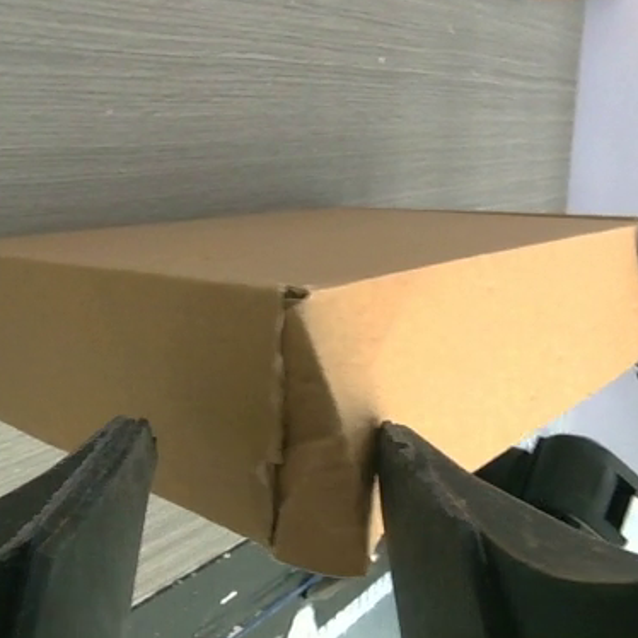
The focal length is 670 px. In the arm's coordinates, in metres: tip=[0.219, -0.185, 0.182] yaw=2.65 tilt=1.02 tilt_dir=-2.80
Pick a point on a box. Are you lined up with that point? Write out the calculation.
Box: at (265, 336)
Going straight down, the gripper lands at: (261, 432)
Offset right in the picture ~ -0.007 m
Offset up in the picture ~ 0.024 m
Picture right, in the arm's axes = (cos(yaw), sin(yaw)) = (cos(2.65), sin(2.65)) = (-0.882, 0.472)
Picture up, in the arm's axes = (-sin(yaw), cos(yaw)) = (-0.472, -0.882)
Move = offset right * picture right + offset up * picture up = -0.007 * (-0.882, 0.472) + 0.024 * (-0.472, -0.882) = (-0.005, -0.024) m
New position = tip + move = (0.219, -0.185) + (-0.005, -0.024) = (0.214, -0.209) m
Length of the move = sqrt((-0.005)**2 + (-0.024)**2) = 0.025 m
Lined up (within 0.02 m)? 0.025 >= 0.02, so no
